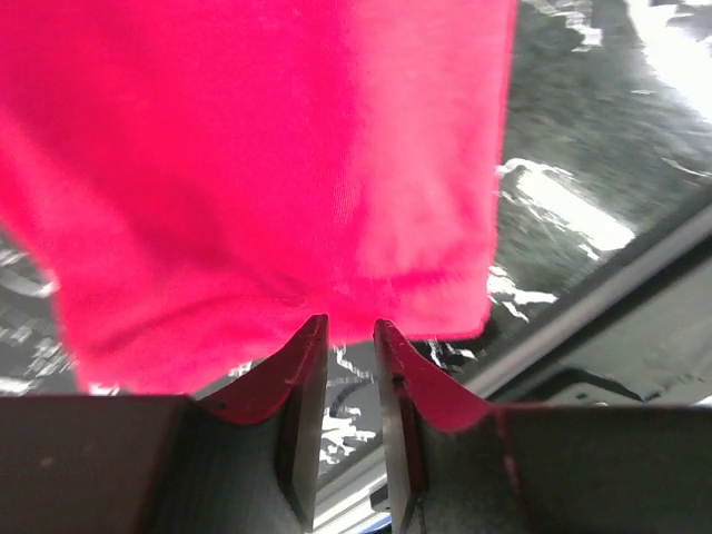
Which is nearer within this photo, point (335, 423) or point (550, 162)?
point (550, 162)

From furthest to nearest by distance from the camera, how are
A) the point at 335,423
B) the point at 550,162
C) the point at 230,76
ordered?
the point at 335,423 > the point at 550,162 > the point at 230,76

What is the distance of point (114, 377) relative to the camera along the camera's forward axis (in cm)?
16.0

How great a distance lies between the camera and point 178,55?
107 mm

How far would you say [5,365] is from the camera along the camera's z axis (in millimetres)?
185

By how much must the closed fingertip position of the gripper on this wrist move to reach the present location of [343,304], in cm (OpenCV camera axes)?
(-0.3, -0.7, 1.1)

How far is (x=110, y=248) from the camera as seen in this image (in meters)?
0.138

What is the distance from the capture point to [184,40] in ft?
0.344

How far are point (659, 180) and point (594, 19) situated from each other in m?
0.068

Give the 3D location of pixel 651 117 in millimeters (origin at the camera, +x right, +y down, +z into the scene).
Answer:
(90, -47, 132)

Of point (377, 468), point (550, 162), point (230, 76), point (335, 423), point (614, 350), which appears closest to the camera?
point (230, 76)

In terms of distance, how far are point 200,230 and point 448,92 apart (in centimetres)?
8.7

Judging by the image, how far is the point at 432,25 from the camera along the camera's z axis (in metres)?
0.107

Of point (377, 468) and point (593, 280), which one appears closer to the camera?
point (593, 280)

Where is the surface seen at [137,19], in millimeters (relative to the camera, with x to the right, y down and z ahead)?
(-52, -59, 101)

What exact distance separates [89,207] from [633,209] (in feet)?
0.606

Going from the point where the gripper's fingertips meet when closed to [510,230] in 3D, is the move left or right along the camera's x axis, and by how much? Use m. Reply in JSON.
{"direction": "right", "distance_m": 0.058}

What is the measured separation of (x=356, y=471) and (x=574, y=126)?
0.867ft

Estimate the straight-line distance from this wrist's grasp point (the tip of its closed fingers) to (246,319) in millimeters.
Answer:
40

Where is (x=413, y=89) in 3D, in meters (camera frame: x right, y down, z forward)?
(0.015, -0.049, 0.118)

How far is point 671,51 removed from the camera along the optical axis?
0.119 metres

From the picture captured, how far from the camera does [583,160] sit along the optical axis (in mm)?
141

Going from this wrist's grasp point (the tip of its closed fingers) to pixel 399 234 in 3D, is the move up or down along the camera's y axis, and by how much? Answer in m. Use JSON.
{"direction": "up", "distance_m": 0.032}

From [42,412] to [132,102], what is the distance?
105 millimetres

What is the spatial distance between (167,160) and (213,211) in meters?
0.020

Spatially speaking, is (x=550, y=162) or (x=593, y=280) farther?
(x=593, y=280)

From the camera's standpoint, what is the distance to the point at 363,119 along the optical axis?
0.122 metres
